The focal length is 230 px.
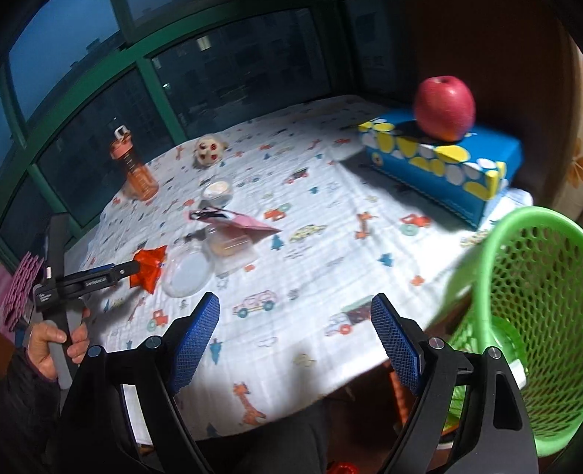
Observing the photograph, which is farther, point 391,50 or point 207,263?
point 391,50

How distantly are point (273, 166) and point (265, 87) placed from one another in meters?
0.41

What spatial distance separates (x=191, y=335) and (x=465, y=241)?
0.28 meters

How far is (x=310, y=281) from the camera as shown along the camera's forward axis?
25.3 cm

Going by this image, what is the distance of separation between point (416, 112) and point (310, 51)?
25.43 inches

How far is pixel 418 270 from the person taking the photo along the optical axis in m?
0.21

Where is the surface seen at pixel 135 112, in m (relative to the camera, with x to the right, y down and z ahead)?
(-0.513, -0.403, 0.531)

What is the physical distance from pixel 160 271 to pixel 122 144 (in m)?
0.42

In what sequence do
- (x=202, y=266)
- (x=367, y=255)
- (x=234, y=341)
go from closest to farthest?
(x=234, y=341)
(x=367, y=255)
(x=202, y=266)

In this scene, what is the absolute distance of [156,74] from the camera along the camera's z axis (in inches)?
18.94

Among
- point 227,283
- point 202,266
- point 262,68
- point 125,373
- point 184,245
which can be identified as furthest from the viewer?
point 262,68

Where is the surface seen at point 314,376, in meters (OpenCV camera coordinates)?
(0.020, 0.124, 0.175)

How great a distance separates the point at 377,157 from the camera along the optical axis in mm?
332

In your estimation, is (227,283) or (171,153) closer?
(227,283)

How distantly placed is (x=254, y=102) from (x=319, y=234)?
616mm

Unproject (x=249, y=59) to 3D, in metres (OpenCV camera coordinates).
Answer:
(-0.140, -0.583, 0.572)

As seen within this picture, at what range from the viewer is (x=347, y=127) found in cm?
51.7

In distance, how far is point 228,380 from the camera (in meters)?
0.19

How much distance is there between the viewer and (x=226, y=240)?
298 millimetres

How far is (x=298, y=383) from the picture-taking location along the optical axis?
17.4cm

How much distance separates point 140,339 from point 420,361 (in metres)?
0.35

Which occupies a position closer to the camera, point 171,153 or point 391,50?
point 391,50

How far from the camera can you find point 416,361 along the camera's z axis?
0.06 m
